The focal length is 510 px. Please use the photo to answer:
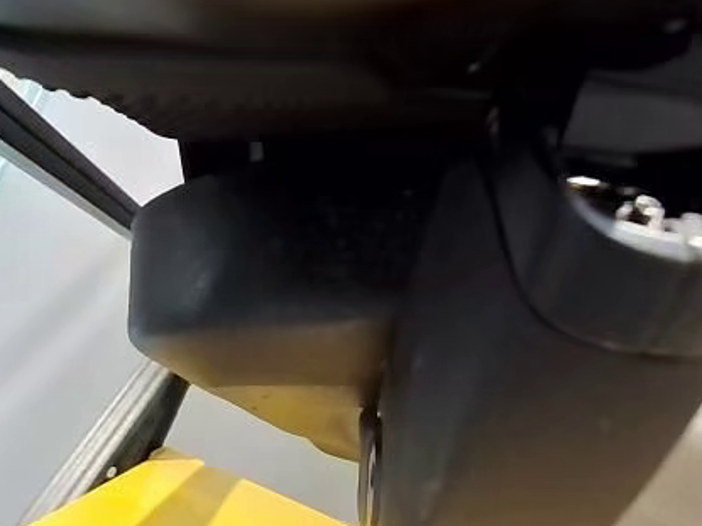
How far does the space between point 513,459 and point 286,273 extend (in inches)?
1.56

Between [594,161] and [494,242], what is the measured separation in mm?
13

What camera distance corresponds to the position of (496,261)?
5.4cm

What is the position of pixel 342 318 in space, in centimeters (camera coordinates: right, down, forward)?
(-0.1, 0.8, 7.4)

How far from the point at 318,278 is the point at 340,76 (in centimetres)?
3.1

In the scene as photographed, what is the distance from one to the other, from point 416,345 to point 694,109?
38 mm

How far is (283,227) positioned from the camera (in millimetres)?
81

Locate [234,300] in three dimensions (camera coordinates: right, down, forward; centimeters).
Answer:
(-1.9, 0.6, 8.1)

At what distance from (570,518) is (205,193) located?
74 mm

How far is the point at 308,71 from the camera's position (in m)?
0.05

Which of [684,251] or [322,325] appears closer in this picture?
[684,251]

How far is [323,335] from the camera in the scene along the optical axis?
0.08m

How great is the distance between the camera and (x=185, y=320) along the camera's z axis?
0.276 ft

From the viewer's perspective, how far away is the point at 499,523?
71 mm

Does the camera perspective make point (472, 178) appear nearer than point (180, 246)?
Yes

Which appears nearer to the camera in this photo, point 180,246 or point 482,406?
point 482,406

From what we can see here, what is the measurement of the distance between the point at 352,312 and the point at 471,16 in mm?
41

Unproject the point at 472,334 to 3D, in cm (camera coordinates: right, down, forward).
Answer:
(1.3, 0.8, 5.7)

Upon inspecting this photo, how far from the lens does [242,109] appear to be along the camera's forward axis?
6.5 cm

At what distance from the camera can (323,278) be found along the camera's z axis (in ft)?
0.25

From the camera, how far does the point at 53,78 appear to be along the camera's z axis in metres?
0.06
